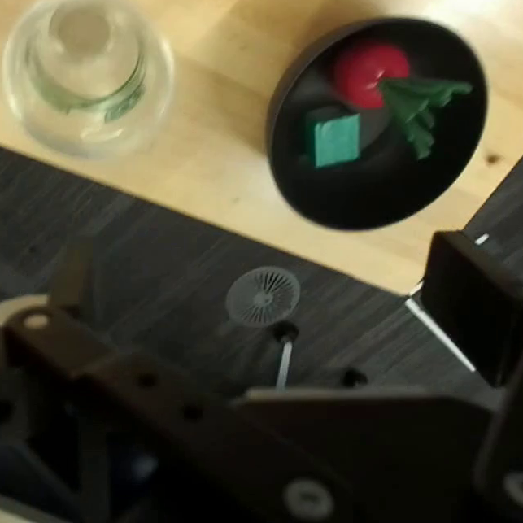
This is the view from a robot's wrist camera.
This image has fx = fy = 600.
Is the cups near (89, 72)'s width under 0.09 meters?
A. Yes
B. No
B.
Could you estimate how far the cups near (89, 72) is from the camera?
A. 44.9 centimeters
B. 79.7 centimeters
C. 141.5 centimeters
A.
